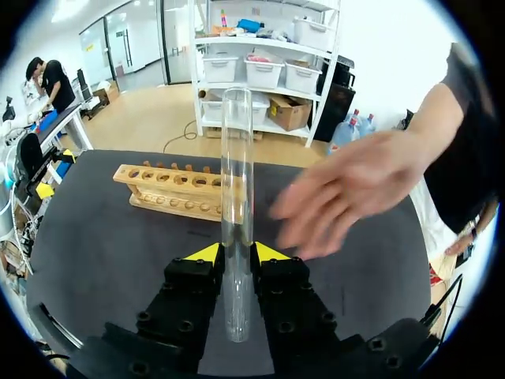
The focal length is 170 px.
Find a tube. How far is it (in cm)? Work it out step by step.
Position in the image: (237, 181)
Opposite edges: (222, 215), (252, 215)
Size in the image = 252 - 222 = 30 px
Actual size ≈ 2.0 cm
Depth = focal length × actual size / size in the image = 170 × 2.0 / 30 = 11.3 cm
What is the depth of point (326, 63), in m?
1.04
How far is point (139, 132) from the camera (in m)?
1.77
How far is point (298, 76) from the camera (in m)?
1.06
